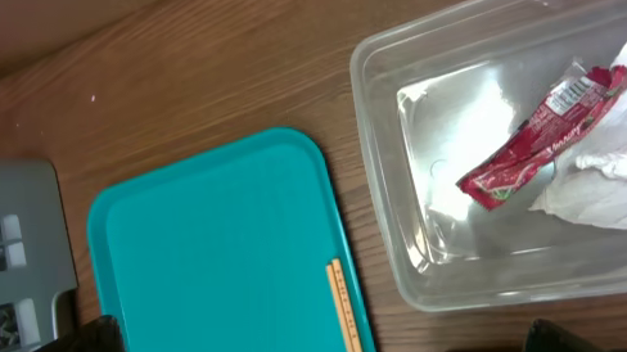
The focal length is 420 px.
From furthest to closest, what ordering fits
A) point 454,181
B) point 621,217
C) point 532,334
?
point 454,181 > point 621,217 > point 532,334

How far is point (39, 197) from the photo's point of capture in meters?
0.50

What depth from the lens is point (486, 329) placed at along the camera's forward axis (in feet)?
1.12

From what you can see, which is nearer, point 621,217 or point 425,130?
point 621,217

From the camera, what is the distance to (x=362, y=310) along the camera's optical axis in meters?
0.37

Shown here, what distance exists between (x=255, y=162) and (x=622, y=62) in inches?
12.55

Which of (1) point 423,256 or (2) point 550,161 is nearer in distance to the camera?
(2) point 550,161

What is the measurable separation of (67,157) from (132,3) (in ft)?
0.68

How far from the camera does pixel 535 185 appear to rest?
32.7cm

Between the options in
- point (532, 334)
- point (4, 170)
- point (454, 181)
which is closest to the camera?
point (532, 334)

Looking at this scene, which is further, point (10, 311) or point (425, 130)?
point (10, 311)

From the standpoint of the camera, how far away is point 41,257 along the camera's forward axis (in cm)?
48.0

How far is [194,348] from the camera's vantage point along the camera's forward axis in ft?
1.45

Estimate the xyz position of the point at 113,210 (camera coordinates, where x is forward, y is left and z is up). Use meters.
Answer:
(0.488, 0.232, -0.040)

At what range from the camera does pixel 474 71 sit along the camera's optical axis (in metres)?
0.35

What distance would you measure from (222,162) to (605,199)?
0.34 metres

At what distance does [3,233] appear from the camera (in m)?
0.46

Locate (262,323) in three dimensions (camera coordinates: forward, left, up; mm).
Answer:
(414, 50, -147)

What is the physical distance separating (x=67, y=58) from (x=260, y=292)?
0.38 m

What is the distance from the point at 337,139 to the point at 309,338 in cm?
19.2

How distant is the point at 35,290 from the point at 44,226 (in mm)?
75

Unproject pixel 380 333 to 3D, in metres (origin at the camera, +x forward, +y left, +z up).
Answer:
(0.372, -0.061, -0.143)

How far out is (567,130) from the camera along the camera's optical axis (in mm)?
298
